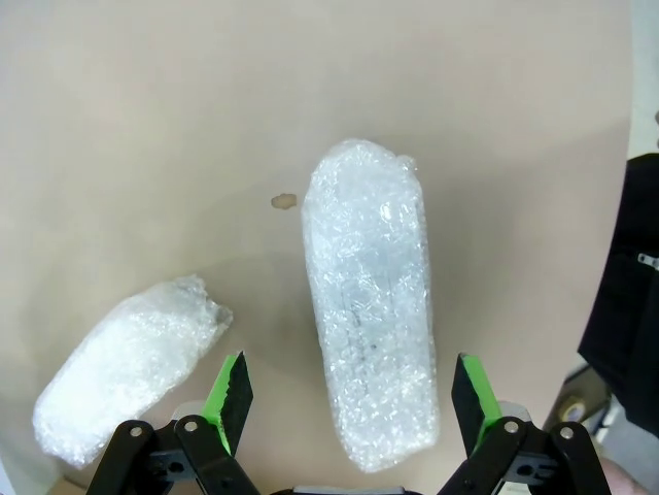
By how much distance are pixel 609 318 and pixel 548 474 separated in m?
0.347

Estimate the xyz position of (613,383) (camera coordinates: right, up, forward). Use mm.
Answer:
(318, -143, 314)

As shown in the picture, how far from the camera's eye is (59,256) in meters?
0.242

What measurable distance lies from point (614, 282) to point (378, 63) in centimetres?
33.5

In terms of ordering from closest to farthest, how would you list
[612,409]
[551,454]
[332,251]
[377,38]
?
[551,454] < [332,251] < [377,38] < [612,409]

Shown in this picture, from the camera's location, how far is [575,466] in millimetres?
67

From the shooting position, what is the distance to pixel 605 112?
0.679 ft

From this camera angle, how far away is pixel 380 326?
0.527ft

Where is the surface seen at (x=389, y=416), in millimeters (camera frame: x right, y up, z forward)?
(29, -79, 170)

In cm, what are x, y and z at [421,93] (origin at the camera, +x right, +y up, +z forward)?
(5.7, 10.1, 21.3)

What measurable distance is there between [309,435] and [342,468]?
1.73 inches

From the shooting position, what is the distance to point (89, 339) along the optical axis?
173mm

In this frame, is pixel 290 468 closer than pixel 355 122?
No

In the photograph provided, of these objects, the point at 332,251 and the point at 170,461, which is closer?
the point at 170,461

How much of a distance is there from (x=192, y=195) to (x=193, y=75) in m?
0.080

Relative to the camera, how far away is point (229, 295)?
0.797ft

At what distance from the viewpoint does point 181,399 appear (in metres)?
0.261

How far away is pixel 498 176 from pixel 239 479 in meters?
0.222

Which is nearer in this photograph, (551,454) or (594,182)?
(551,454)

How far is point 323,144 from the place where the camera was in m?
0.222

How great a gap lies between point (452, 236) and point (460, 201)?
0.023 m

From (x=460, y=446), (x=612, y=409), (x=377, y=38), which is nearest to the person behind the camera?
(x=377, y=38)

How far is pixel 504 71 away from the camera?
0.680ft
